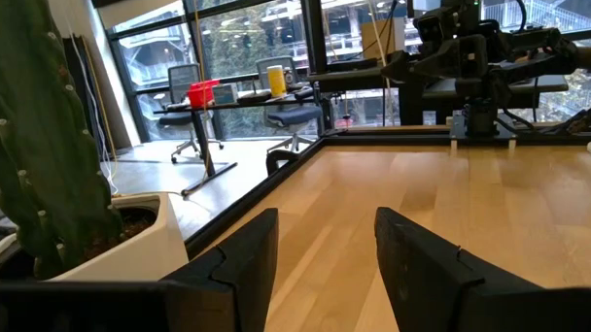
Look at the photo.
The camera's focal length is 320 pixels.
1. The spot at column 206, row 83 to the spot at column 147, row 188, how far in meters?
1.185 m
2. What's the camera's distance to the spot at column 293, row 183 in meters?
0.601 m
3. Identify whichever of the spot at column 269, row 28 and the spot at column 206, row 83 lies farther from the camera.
The spot at column 269, row 28
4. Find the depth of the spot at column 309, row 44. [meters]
1.104 m
